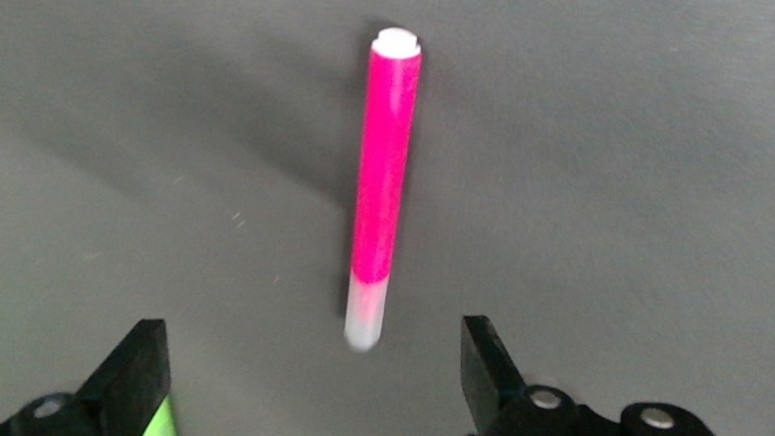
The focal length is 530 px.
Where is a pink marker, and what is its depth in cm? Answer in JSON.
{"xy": [383, 185], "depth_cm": 18.7}
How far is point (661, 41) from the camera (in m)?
0.157
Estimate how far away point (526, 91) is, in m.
0.171
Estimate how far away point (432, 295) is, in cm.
21.7
